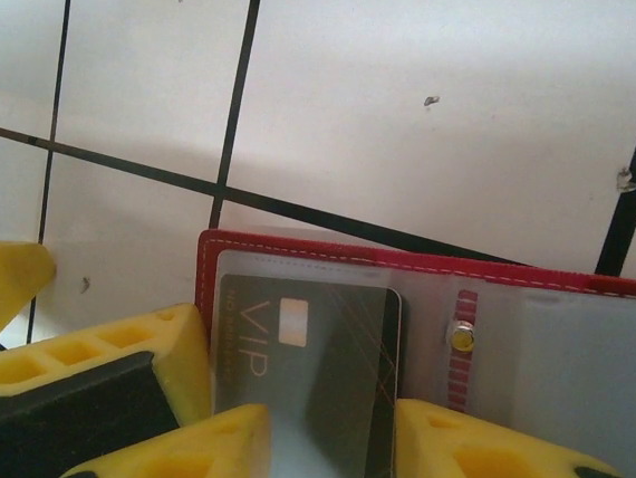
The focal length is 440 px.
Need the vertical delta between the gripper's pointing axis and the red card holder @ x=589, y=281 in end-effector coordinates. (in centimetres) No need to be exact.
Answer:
Up 3 centimeters
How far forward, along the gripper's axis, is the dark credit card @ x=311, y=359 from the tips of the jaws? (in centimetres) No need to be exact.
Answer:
2 centimeters
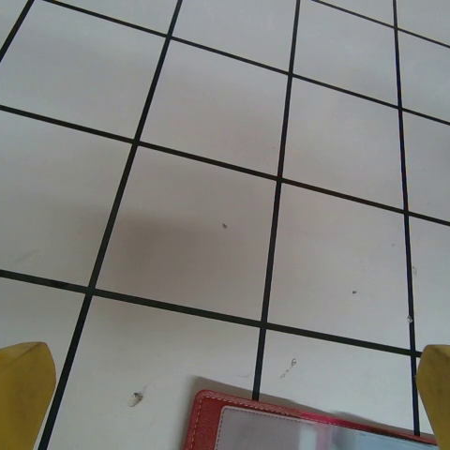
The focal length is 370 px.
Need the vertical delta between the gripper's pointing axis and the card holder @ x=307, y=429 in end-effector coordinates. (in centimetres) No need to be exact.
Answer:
Down 12 centimeters
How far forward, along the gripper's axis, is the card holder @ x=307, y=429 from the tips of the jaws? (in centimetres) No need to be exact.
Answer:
6 centimeters
